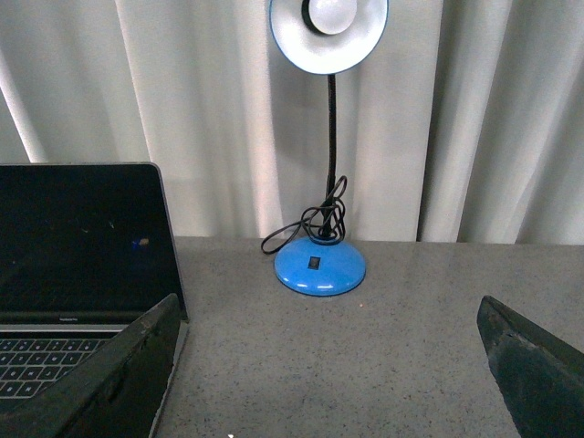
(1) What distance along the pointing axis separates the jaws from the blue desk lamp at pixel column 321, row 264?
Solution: 0.349 m
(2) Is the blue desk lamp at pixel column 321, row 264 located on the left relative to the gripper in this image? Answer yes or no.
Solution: no
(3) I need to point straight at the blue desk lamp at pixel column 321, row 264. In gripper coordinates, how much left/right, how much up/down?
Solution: right by 0.032 m, down by 0.244 m
